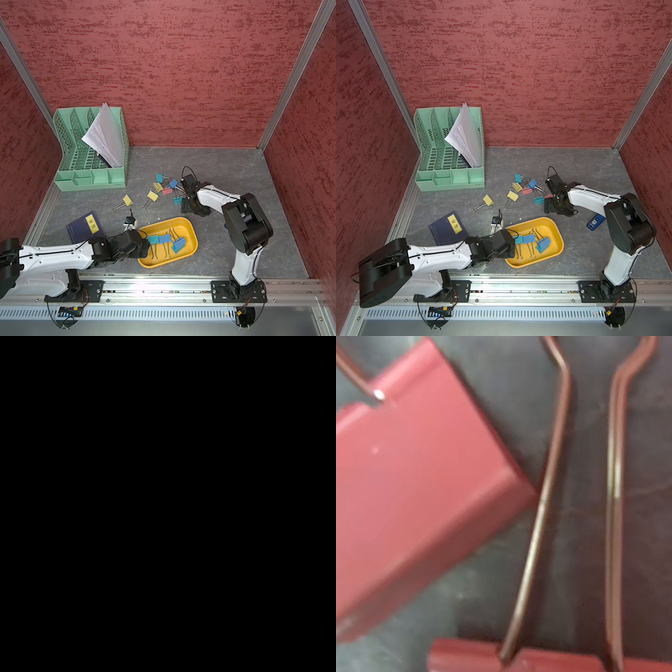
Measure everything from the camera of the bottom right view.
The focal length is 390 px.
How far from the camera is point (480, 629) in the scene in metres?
0.09

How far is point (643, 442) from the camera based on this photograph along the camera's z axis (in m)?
0.08

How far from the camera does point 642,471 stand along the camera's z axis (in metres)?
0.08

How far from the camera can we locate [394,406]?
75 millimetres

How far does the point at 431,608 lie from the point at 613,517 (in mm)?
44

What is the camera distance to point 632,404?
0.264 feet

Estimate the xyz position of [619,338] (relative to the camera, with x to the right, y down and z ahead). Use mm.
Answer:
(23, -29, 80)

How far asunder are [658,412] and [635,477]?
0.50 inches

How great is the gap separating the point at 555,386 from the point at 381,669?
0.07 meters

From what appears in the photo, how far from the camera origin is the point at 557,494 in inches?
3.28

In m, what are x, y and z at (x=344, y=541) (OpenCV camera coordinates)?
(-0.027, 0.006, 0.070)

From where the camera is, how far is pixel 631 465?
81 mm

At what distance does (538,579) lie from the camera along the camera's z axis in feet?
0.28

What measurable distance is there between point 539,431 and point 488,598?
0.04 m

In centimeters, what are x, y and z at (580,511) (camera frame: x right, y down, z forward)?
(1.6, 0.2, 8.3)

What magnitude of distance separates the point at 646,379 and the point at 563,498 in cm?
2.7

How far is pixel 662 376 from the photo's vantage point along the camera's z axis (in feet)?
0.26

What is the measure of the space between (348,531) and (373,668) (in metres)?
0.04
